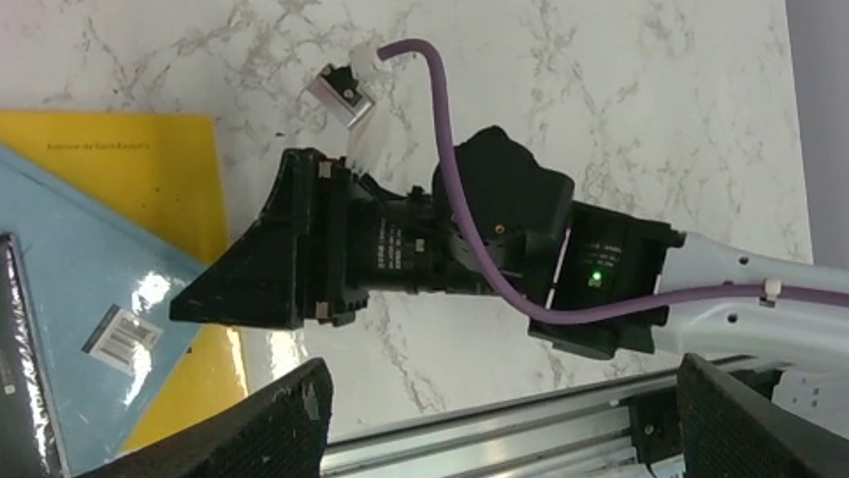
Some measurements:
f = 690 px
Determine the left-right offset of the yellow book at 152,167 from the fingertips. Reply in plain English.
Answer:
About 232 mm to the left.
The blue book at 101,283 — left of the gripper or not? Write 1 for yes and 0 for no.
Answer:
1
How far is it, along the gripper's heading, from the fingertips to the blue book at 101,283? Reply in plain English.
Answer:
About 182 mm, forward only.
